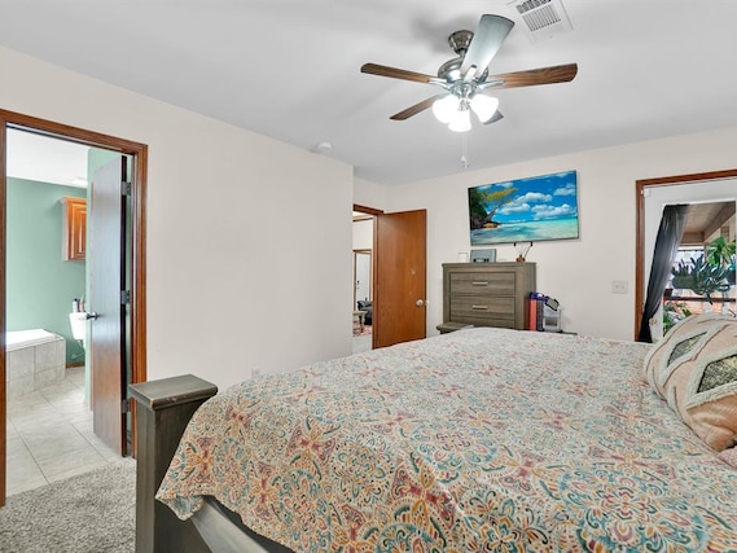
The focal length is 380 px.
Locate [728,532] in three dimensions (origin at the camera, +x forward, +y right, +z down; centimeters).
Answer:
(54, 53, 38)

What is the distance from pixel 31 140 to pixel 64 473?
2.91 m

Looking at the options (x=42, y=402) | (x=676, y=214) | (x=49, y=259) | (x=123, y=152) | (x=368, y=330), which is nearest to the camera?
(x=123, y=152)

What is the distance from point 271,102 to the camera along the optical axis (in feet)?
8.79

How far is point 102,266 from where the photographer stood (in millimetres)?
2973

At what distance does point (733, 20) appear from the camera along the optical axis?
1668 mm

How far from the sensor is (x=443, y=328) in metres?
3.70

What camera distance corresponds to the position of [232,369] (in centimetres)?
311

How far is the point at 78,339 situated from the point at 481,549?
19.9 ft

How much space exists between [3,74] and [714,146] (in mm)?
4804

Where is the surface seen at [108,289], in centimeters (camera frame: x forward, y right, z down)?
(286, -189, 9)

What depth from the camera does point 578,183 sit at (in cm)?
356

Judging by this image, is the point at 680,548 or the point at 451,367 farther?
the point at 451,367

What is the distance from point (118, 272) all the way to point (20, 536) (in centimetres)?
152

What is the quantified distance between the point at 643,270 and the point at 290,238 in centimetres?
317

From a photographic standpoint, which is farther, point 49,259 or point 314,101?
point 49,259

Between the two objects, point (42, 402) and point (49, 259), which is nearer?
point (42, 402)

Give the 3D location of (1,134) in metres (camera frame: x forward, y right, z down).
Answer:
(2.11, -1.94, -0.76)

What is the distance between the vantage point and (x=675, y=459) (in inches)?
30.0

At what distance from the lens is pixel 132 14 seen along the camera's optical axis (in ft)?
5.97

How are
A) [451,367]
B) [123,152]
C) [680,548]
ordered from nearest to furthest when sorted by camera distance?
1. [680,548]
2. [451,367]
3. [123,152]

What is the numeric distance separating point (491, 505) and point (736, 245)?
3541mm

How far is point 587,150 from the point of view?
3492 millimetres
